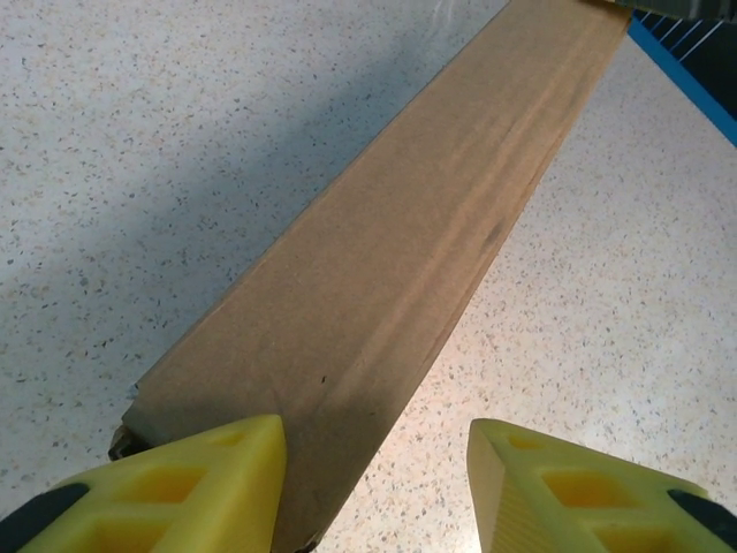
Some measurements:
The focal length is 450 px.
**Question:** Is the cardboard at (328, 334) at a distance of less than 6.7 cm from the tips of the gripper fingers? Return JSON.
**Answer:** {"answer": true}

